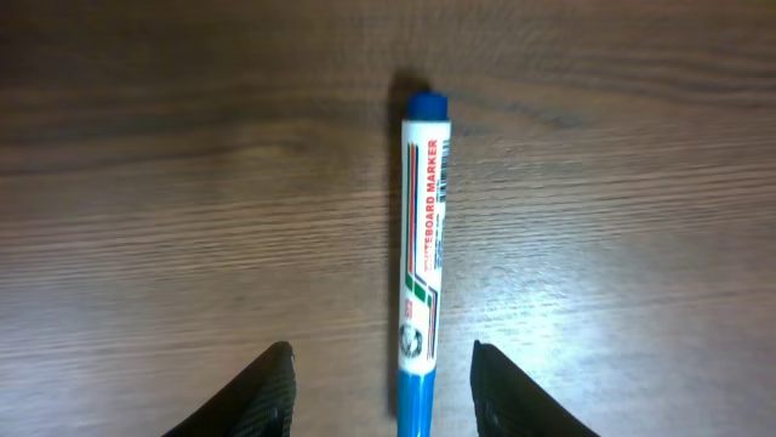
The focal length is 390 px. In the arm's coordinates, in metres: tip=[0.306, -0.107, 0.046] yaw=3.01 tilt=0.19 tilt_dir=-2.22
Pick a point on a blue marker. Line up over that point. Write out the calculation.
Blue marker: pixel (422, 243)
Spot straight below the gripper: (370, 267)
Gap right in the image ≈ 0.017 m
Gap up in the image ≈ 0.015 m
Image right, in the arm's axes = (cos(yaw), sin(yaw)) = (cos(3.01), sin(3.01)) = (-0.991, 0.131)
Image up, in the arm's axes = (-sin(yaw), cos(yaw)) = (-0.131, -0.991)
Move = gap right × image right + gap up × image up = 0.017 × (-0.991, 0.131) + 0.015 × (-0.131, -0.991) = (-0.019, -0.013) m
Target = tip + move = (0.306, -0.107) + (-0.019, -0.013) = (0.287, -0.120) m
Length of the move = √((-0.019)² + (-0.013)²) = 0.023 m
Lined up before the move (within 0.02 m)? 0.023 ≥ 0.02, so no
